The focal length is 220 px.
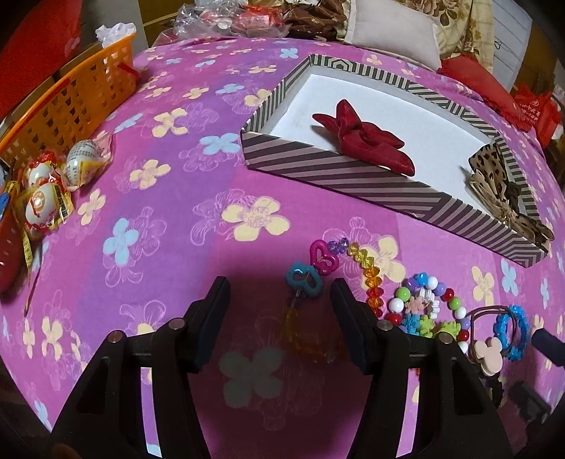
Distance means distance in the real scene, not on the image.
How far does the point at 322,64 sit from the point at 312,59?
1.7cm

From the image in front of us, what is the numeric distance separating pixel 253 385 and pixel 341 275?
0.084 meters

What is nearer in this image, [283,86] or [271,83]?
[283,86]

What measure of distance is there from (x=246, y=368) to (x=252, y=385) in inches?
0.42

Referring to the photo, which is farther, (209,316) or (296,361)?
(296,361)

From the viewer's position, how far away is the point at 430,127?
21.8 cm

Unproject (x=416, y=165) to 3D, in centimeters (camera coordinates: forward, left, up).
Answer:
(17.9, -13.1, 6.3)

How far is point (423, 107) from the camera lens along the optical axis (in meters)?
0.240

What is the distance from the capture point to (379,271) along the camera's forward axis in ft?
0.410

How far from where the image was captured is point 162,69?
318 millimetres

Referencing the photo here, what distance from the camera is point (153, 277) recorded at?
0.126 m

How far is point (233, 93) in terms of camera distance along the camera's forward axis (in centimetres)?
24.0

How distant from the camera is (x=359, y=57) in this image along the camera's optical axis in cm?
35.4

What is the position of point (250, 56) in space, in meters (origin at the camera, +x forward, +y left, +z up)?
(0.334, 0.062, 0.344)

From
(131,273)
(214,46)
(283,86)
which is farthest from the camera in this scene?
(214,46)

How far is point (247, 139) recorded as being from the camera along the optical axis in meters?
0.141

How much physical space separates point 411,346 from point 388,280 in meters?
0.066

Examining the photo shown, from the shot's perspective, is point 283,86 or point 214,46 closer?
point 283,86

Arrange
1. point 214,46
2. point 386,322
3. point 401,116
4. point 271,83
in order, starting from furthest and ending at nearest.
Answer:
1. point 214,46
2. point 271,83
3. point 401,116
4. point 386,322

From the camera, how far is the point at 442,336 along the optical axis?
2.44 inches

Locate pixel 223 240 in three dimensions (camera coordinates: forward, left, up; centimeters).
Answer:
(14.0, 3.8, -0.7)
